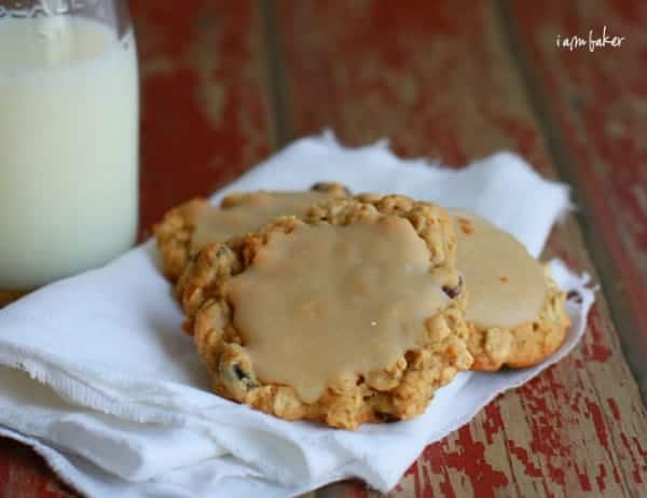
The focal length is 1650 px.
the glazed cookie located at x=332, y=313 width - 8.0 cm
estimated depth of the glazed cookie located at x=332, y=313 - 47.3 cm
